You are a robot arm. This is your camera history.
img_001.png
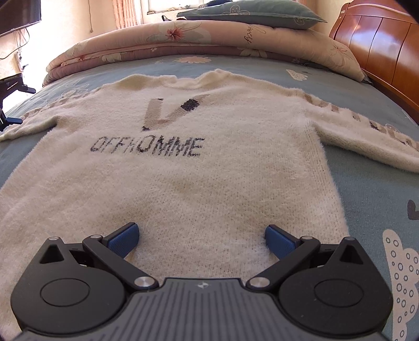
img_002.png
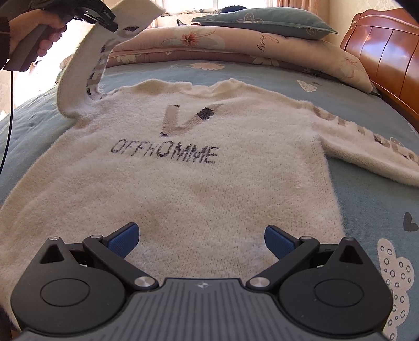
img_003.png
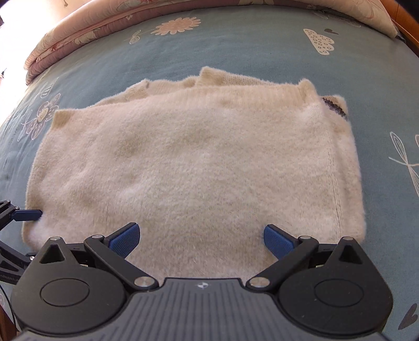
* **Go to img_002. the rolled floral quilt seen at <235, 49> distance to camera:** 72.1 cm
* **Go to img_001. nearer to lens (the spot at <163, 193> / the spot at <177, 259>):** The spot at <177, 259>
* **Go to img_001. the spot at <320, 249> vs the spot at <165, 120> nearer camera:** The spot at <320, 249>
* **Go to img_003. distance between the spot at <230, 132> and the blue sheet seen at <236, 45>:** 26.2 cm
